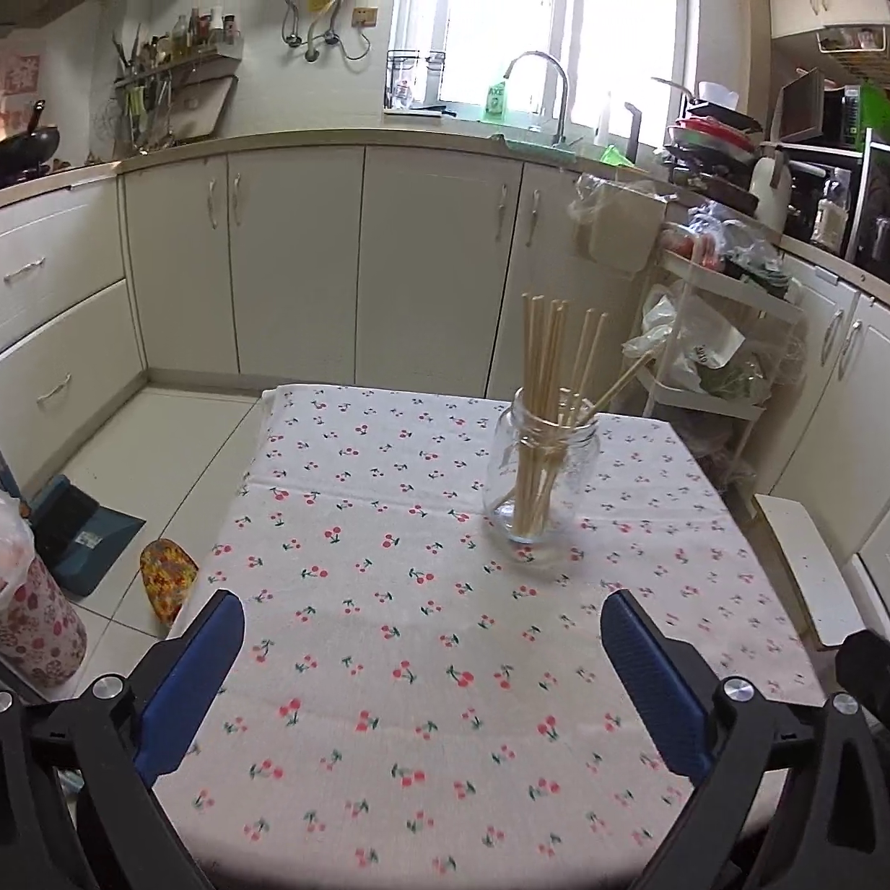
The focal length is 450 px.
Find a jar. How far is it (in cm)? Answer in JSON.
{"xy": [541, 467], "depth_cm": 32.7}
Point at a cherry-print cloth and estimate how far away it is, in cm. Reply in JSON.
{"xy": [421, 725], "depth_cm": 23.8}
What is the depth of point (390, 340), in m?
1.17
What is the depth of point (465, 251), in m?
0.99
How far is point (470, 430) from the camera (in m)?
0.50
